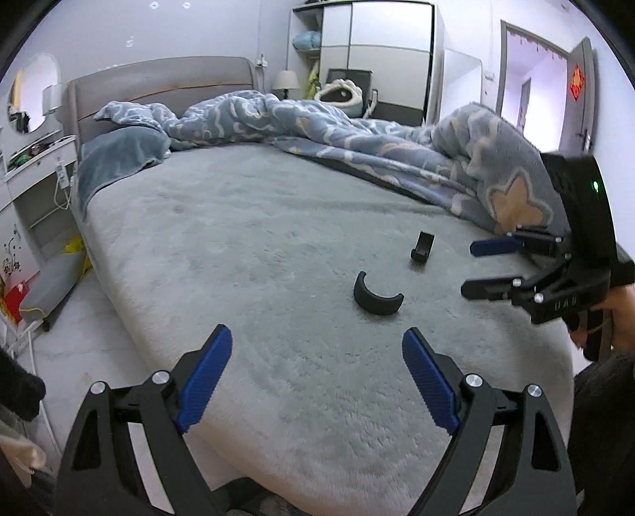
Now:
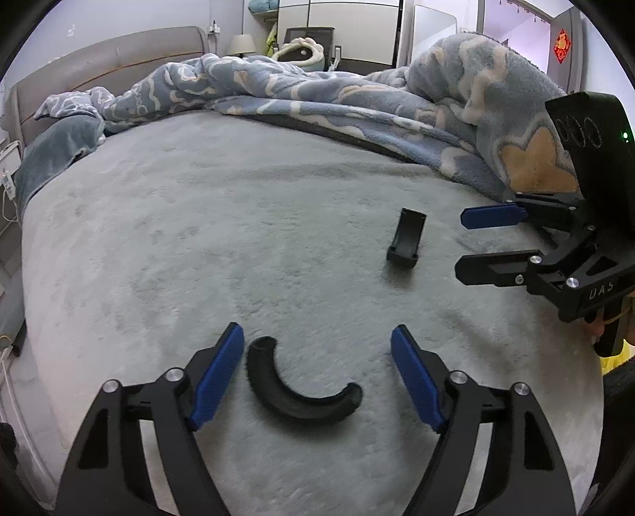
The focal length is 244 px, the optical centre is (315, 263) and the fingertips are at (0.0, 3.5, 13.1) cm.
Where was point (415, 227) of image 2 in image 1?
[427, 244]
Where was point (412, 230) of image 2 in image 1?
[425, 245]
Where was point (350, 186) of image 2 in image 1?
[387, 218]
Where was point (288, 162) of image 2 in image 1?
[345, 199]
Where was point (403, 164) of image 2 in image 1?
[424, 205]
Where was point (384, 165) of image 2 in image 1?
[411, 205]
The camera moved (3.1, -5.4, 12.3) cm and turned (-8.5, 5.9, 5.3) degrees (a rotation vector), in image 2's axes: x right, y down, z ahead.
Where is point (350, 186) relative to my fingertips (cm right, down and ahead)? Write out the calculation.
Same point in image 1: (387, 218)
Lens distortion: too large to triangulate
Depth: about 23.7 cm
Right of the camera: about 3.6 cm
Down from the camera: about -7.7 cm
From the fingertips = (right, down, depth) - fingertips = (3.6, -7.7, 23.7) - (0.0, 3.5, 13.1) = (3.6, -11.2, 10.6) cm
Between the fingers? no
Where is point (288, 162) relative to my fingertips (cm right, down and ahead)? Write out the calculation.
Same point in image 1: (345, 199)
Lens distortion: too large to triangulate
Depth: about 27.0 cm
Right of the camera: about -3.1 cm
Down from the camera: about -11.8 cm
From the fingertips = (right, down, depth) - fingertips = (-3.1, -11.8, 27.0) - (0.0, 3.5, 13.1) = (-3.1, -15.3, 13.9) cm
Between the fingers? no
